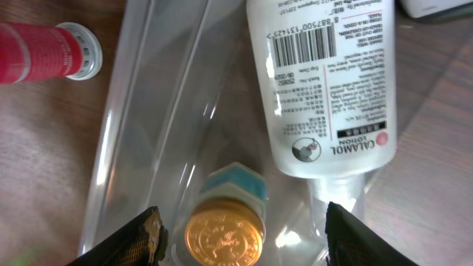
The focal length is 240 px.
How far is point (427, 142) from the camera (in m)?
0.142
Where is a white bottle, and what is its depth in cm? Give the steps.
Location: (322, 40)
Edges: (261, 89), (395, 87)
Size in the image = √((395 − 261)² + (89 − 87)²) = 134 px
Real size ≈ 6.0 cm
Depth = focal length × real size / size in the image = 240 × 6.0 / 134 = 10.7 cm
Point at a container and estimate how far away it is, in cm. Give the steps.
Location: (45, 52)
Edges: (50, 26), (50, 77)
Size in the image = 77 − 26 = 51 px
Real size ≈ 2.7 cm
Depth = focal length × real size / size in the image = 240 × 2.7 / 51 = 12.7 cm
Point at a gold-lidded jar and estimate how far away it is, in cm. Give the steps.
Location: (225, 226)
Edges: (185, 232), (264, 232)
Size in the image = 264 − 185 = 79 px
Real size ≈ 3.9 cm
Depth = focal length × real size / size in the image = 240 × 3.9 / 79 = 11.8 cm
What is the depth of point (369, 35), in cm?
10.0
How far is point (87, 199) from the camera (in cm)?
19.4
